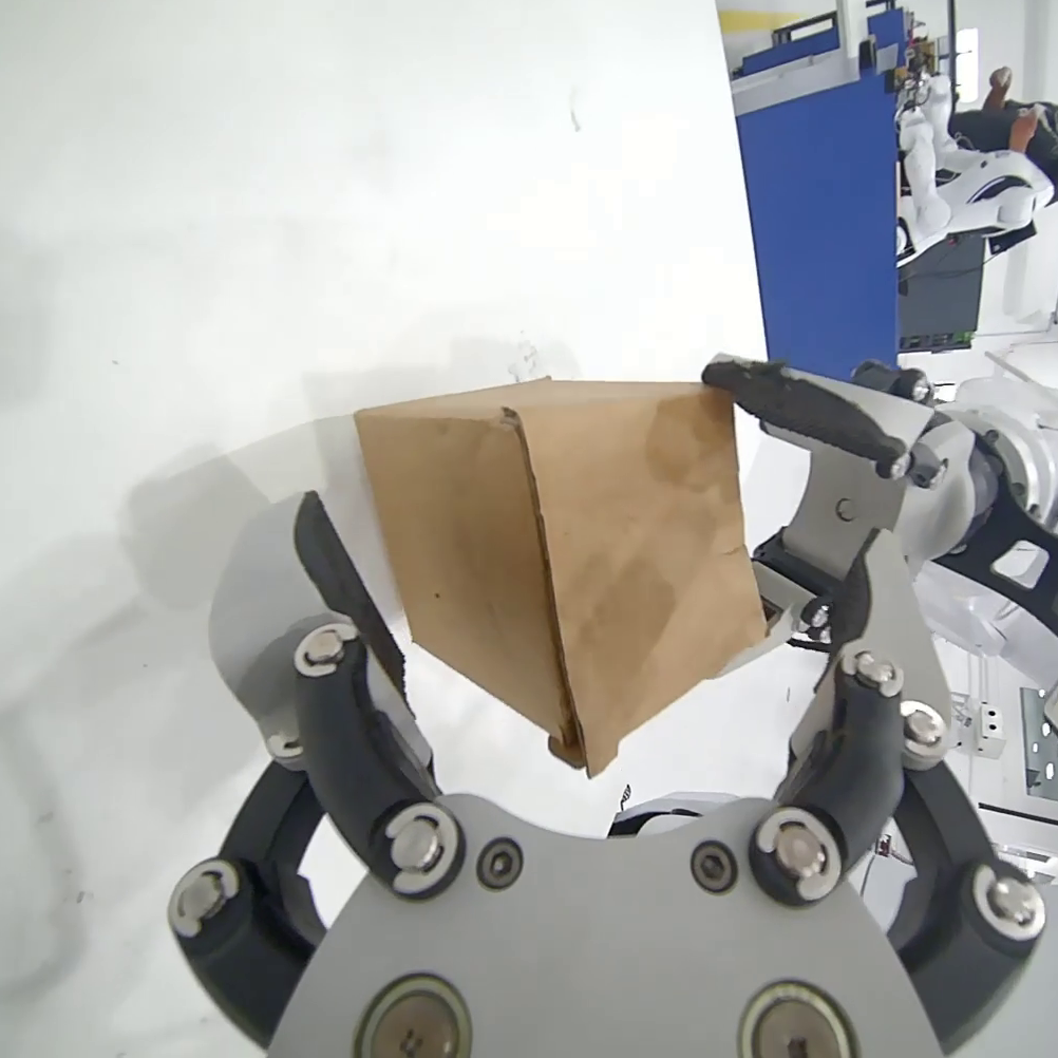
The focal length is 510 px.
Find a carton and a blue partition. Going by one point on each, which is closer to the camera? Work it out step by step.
Carton: at (580, 564), depth: about 11.5 cm
Blue partition: at (826, 174), depth: about 85.8 cm
Depths: 11.5 < 85.8
Closer to the camera: carton
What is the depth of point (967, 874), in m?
0.061
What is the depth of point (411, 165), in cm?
17.4
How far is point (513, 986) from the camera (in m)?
0.047
